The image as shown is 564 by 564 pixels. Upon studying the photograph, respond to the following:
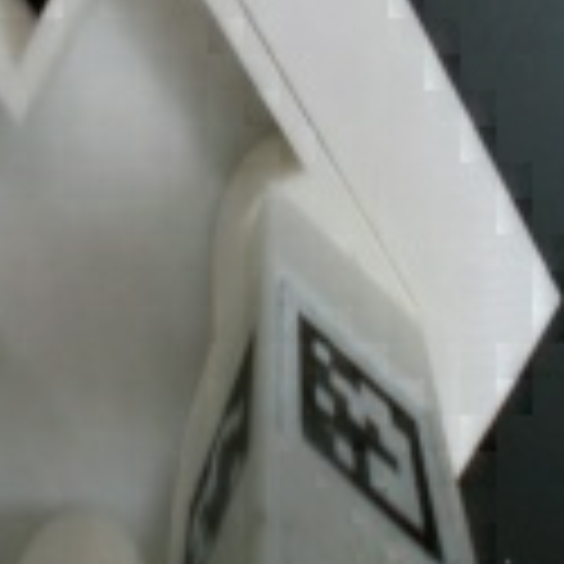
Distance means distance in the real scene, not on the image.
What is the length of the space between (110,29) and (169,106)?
1.5 cm

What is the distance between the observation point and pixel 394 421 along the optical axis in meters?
0.102

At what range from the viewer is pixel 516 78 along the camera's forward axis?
0.167 metres

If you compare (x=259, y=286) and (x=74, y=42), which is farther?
(x=74, y=42)

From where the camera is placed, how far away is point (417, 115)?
0.135 m

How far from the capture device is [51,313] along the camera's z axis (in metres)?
0.164

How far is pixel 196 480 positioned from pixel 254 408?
0.027m

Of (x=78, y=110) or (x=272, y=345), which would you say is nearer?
(x=272, y=345)

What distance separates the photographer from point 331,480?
3.26 inches

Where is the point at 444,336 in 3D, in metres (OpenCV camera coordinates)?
(0.033, 0.006, 0.143)

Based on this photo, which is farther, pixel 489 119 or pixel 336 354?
pixel 489 119

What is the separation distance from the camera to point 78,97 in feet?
0.513

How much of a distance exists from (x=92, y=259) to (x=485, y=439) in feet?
0.330

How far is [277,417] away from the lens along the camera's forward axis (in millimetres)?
83

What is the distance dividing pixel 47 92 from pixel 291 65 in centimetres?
5.8

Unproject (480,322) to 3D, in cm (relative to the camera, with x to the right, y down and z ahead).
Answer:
(4.0, 0.5, 14.3)

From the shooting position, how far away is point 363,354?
0.354 ft

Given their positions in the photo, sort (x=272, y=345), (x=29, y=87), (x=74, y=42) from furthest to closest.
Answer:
(x=74, y=42) > (x=29, y=87) > (x=272, y=345)

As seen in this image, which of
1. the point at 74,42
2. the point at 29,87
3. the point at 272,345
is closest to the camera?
the point at 272,345

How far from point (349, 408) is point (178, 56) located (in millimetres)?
78

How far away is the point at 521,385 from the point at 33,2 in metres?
0.126

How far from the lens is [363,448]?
9.2cm

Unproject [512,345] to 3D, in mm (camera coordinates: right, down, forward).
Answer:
(47, 7, 145)
